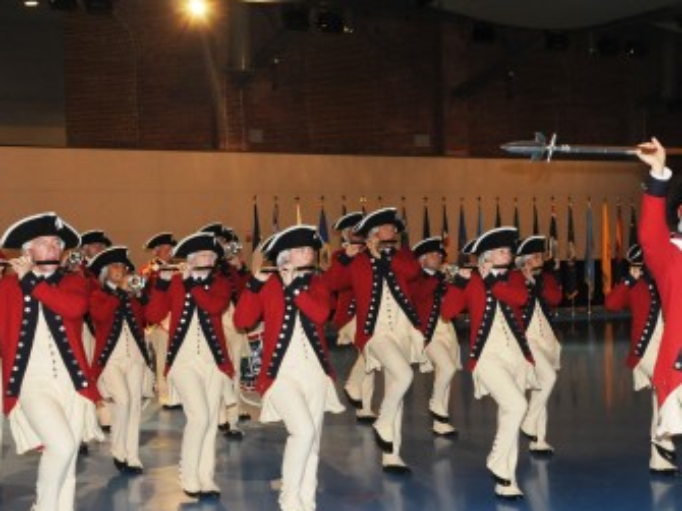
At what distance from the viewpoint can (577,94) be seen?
92.7ft

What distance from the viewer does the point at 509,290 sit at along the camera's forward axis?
842 cm

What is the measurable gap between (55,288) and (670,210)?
11.2 ft

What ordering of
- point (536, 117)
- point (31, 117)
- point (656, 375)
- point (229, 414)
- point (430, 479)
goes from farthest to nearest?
1. point (536, 117)
2. point (31, 117)
3. point (229, 414)
4. point (430, 479)
5. point (656, 375)

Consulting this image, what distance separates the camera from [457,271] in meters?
9.16

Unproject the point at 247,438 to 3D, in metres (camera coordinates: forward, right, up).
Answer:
(10.92, -0.87, -1.72)

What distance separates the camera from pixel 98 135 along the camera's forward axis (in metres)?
23.1

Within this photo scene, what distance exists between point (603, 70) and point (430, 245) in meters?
18.9

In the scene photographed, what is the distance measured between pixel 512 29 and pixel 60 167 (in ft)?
37.1

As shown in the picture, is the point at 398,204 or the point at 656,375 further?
the point at 398,204

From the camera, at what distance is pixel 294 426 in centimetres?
719

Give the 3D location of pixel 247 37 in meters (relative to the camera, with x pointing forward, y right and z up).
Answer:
(22.97, -1.79, 4.22)

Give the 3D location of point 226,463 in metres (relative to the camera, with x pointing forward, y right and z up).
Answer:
(9.61, -0.93, -1.71)

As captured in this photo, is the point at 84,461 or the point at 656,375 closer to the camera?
the point at 656,375

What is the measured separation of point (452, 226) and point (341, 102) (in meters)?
3.59

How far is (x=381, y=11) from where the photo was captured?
24.9m

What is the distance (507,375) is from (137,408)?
10.3 ft

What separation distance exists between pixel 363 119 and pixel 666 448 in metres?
17.3

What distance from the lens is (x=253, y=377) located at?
1291cm

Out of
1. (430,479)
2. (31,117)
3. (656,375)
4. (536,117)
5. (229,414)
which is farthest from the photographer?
(536,117)

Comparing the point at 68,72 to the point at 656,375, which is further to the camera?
the point at 68,72

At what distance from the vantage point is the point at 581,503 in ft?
24.6

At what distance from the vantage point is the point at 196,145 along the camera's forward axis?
2351 centimetres
